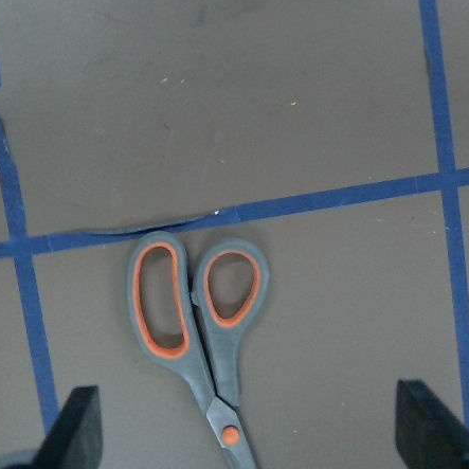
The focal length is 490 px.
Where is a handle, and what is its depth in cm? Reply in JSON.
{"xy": [186, 360], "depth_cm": 26.7}
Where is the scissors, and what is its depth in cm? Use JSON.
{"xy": [212, 342], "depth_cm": 26.7}
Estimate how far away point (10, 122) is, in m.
0.259
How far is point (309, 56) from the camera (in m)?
0.266
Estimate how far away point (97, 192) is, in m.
0.264
